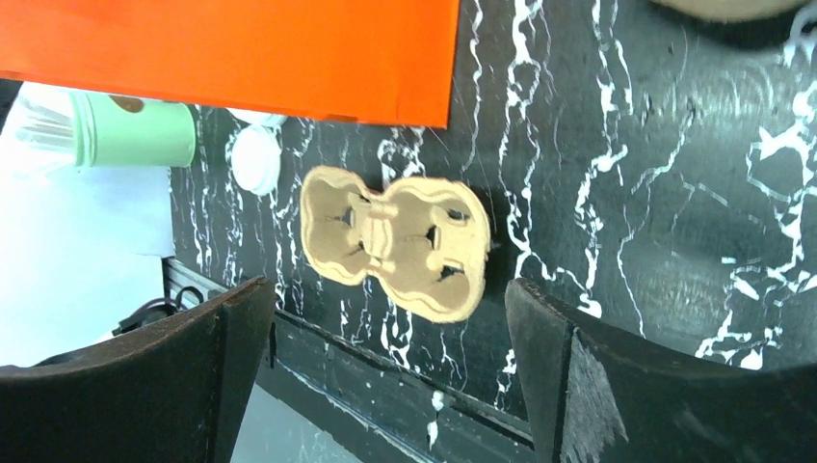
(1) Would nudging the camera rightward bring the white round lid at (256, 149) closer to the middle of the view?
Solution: no
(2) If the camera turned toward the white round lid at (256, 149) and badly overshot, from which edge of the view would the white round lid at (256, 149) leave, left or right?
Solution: right
